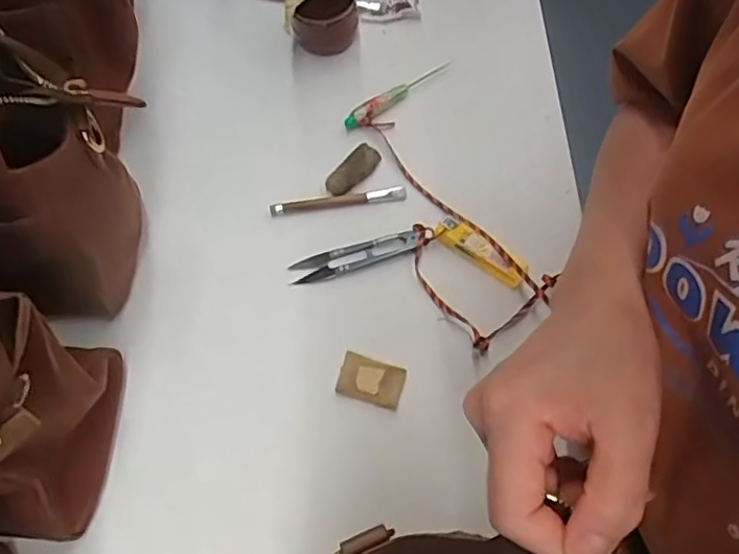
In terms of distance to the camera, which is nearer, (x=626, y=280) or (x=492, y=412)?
(x=492, y=412)

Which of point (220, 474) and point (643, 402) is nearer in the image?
point (643, 402)

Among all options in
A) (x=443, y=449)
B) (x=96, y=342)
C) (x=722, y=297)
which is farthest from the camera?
(x=96, y=342)

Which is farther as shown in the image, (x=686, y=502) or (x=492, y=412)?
(x=686, y=502)

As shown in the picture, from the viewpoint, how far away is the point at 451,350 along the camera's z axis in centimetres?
47.4

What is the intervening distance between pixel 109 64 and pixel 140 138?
0.060 meters

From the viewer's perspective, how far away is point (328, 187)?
530 millimetres

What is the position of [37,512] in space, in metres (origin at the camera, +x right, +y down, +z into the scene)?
(-0.199, 0.142, 0.394)

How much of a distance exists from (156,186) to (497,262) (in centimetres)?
29.0

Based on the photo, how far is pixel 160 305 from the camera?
0.532 meters

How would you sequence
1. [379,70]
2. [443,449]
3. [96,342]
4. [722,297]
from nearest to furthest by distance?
1. [722,297]
2. [443,449]
3. [96,342]
4. [379,70]

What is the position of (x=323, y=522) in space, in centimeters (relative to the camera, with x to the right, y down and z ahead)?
(-3.2, 17.3, 44.9)

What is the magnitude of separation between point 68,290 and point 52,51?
18.3 cm

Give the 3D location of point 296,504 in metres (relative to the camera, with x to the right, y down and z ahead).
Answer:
(-0.052, 0.164, 0.461)

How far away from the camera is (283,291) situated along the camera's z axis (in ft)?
1.657

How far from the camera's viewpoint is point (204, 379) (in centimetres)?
50.7

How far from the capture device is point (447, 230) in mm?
502

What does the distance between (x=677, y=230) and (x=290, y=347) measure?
1.084ft

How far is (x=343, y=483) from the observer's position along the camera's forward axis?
17.99 inches

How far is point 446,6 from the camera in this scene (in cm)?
62.5

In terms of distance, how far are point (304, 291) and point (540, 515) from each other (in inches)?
12.15

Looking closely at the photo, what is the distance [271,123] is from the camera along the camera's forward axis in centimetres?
58.8

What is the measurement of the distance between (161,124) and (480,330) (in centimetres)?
32.0
